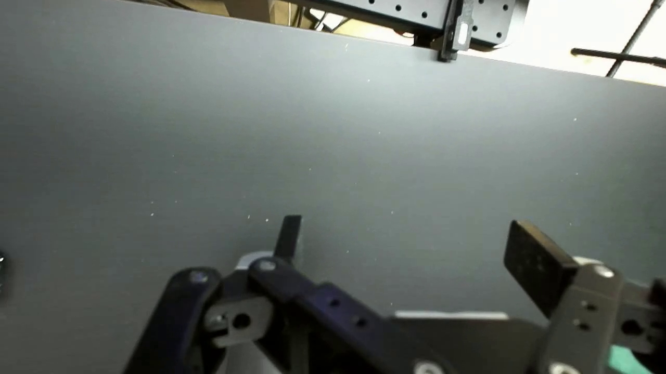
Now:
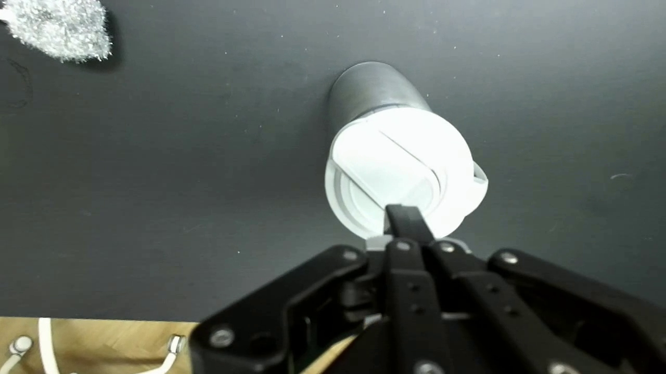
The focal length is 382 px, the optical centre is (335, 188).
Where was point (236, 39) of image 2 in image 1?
[142, 284]
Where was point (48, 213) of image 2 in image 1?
out of view
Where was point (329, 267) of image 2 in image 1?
on the gripper
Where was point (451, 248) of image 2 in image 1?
on the gripper
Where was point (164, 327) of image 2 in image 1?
out of view
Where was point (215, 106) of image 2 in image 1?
[109, 346]
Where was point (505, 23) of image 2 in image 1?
[397, 279]
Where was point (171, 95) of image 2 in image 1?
[60, 335]
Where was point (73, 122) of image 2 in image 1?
out of view
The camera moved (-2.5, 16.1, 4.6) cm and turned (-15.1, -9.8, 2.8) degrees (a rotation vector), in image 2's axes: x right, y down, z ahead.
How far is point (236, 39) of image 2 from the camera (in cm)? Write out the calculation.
Match in image 1: (142, 284)
Lens distortion: small
Corrected for the turn = (142, 284) rotated by (15.1, 9.8, -2.8) degrees = (225, 185)
Parallax in y = 185 - 39 = 146 px
Pixels from centre = 185 - 188 = -3 px
Depth = (focal length * move down - pixels from centre * move ahead) / parallax = (382 * 16.1 - (-3) * 4.6) / 146 = (6150.2 - (-13.8)) / 146 = 6164 / 146 = 42.2 cm
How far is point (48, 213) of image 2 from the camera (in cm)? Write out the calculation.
Match in image 1: out of view, so can't triangulate
Estimated depth ~ 50.6 cm
